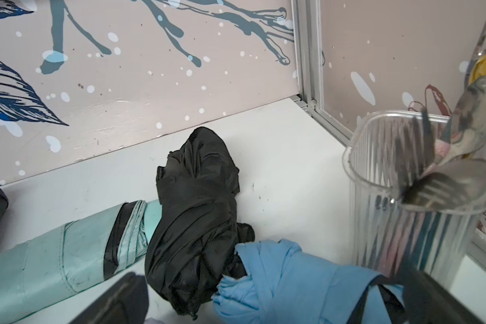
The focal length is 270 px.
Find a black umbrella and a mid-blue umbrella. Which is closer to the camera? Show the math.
Black umbrella: at (195, 218), depth ≈ 21.3 cm
Mid-blue umbrella: at (303, 292), depth ≈ 16.8 cm
Comparison: 16.8 < 21.3
Closer: mid-blue umbrella
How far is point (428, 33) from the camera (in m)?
0.290
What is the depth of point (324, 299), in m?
0.162
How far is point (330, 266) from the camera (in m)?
0.180
